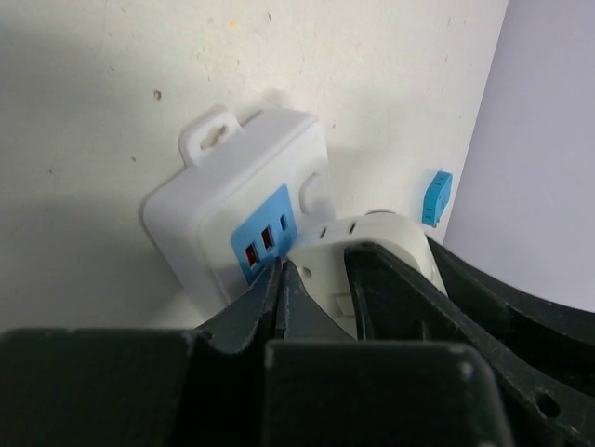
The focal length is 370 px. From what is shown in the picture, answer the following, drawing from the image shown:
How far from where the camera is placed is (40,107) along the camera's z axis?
0.308 feet

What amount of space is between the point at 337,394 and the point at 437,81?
1.295 ft

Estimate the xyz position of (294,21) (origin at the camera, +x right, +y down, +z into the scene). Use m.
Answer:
(-0.001, -0.093, 0.165)

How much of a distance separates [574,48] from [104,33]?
0.72 m

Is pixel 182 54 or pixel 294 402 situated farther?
pixel 182 54

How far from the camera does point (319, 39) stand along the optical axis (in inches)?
7.25

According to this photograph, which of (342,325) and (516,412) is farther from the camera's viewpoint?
(342,325)

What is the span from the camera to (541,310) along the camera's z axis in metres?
0.15

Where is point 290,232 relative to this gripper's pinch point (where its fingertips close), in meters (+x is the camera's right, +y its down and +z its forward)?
(0.004, -0.015, 0.002)

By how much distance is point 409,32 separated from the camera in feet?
0.90

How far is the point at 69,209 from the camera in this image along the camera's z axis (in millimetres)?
107

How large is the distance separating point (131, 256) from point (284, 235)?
0.06 metres

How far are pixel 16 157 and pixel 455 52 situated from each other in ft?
1.36

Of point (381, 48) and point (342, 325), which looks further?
point (381, 48)

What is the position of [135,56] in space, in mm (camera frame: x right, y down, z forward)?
(-49, -52, 110)

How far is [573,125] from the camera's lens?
0.58m

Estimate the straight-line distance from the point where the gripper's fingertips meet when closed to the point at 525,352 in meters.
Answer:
0.11

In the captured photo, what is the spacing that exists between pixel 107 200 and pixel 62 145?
0.02 m

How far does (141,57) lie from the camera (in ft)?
0.37

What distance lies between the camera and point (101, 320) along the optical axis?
12.6 centimetres

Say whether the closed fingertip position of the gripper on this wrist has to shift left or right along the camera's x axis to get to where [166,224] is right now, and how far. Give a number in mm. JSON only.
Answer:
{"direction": "left", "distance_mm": 37}

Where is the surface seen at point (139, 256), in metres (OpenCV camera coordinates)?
(-0.057, 0.011, 0.132)

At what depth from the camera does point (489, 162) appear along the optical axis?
0.66 m

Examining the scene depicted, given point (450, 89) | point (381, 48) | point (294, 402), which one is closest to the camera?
point (294, 402)

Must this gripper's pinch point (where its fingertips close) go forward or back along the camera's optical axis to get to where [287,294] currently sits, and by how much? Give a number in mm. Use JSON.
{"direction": "back", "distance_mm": 45}

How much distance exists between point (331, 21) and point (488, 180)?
585 mm

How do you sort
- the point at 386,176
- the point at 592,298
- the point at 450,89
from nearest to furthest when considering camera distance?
the point at 386,176
the point at 450,89
the point at 592,298
